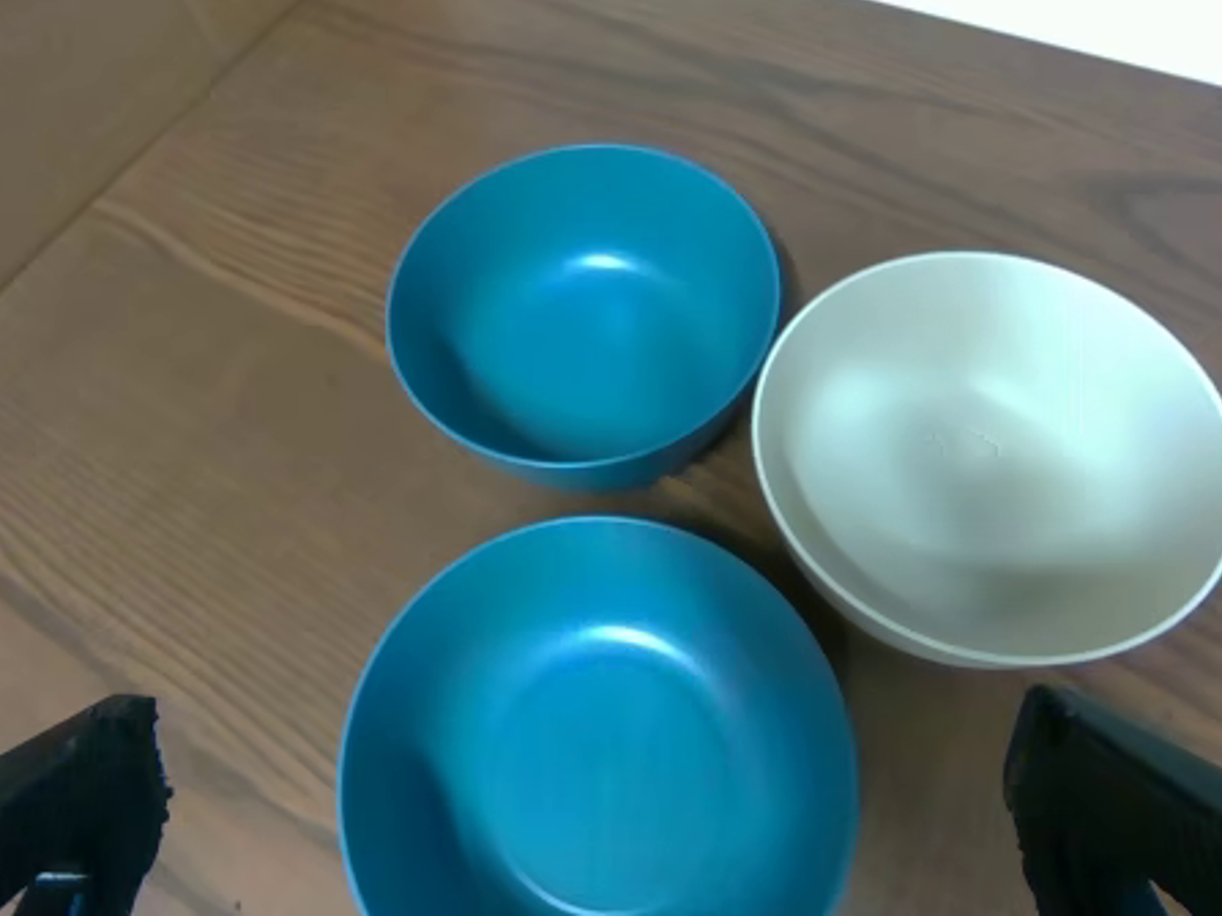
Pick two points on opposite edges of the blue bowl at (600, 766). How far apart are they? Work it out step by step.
True span: about 16.7 cm
Edges: (351, 716), (843, 716)
Span in pixels = 843 - 351 = 492 px
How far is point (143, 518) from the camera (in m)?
0.424
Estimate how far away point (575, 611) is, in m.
0.353
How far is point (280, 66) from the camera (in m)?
0.579
